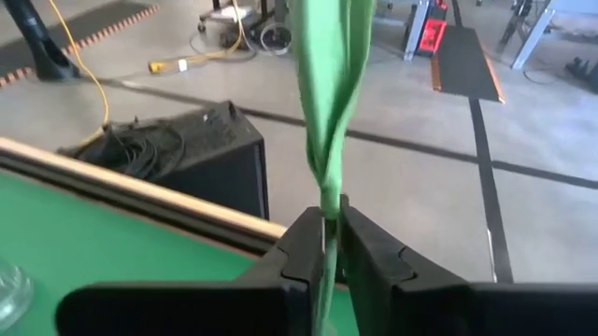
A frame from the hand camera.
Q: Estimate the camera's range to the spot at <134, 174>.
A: I'd say 71.5 centimetres.
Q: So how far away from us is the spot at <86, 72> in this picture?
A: The spot at <86, 72> sits about 215.3 centimetres away.
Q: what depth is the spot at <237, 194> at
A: The camera is 94.8 centimetres from the spot at <237, 194>.
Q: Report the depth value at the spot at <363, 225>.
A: Looks like 8.8 centimetres.
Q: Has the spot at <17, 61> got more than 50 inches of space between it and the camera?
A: yep
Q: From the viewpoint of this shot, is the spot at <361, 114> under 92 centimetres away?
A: nope
